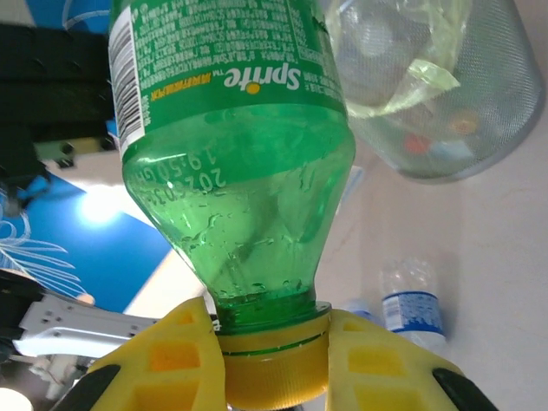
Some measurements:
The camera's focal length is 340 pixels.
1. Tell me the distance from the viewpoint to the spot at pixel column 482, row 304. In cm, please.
around 34.6cm
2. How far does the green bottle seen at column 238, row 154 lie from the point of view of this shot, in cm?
around 7.2cm
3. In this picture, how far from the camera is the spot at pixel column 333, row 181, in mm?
around 83mm
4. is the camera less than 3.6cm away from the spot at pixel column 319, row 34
no
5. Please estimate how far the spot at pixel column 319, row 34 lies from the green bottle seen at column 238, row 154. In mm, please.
around 41mm
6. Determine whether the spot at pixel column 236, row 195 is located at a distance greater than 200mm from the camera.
no
